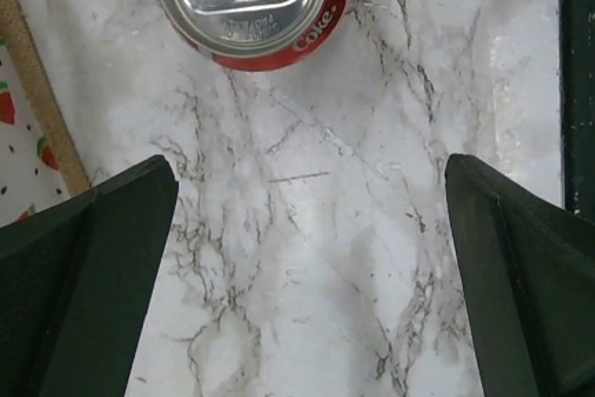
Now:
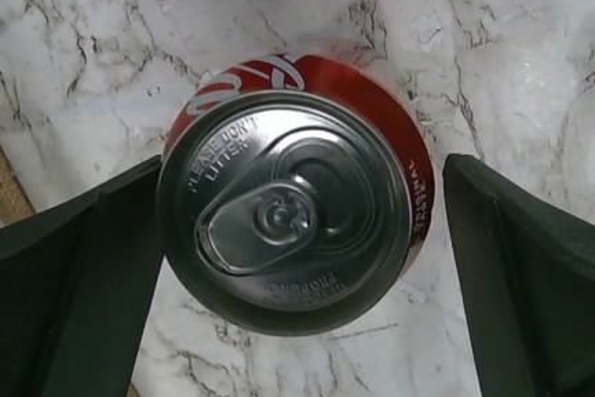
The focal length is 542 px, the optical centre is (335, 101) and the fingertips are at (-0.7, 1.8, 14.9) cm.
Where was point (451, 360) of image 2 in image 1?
[367, 208]
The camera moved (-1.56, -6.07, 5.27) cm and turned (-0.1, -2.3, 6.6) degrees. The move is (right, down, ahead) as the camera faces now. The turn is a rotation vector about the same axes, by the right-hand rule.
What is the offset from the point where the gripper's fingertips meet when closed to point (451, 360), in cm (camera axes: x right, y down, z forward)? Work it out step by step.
Match in image 1: (367, 208)
Lens distortion: small
With the camera's turn undone = (367, 208) rotated by (0.1, 2.3, -6.6) degrees = (401, 202)
Shift in y = 202 - 360 = -158 px
Pixels from centre = 202 - 101 = 101 px
Depth = (focal length · move down - pixels from centre · move ahead) / shift = (542 · (-6.07) - 101 · 5.27) / (-158) = (-3289.94 - 532.27) / (-158) = -3822.21 / (-158) = 24.2 cm
Right of the camera = (x - centre x) · depth / focal length = (451 - 335) · 24.2 / 542 = 5.2 cm
Down from the camera = (y - centre y) · depth / focal length = (360 - 101) · 24.2 / 542 = 11.6 cm
Offset = (right, down, depth) - fingertips = (5.2, 11.6, 24.2) - (-0.7, 1.8, 14.9) = (5.9, 9.8, 9.3) cm
Would closing now pinch that exact spot? no
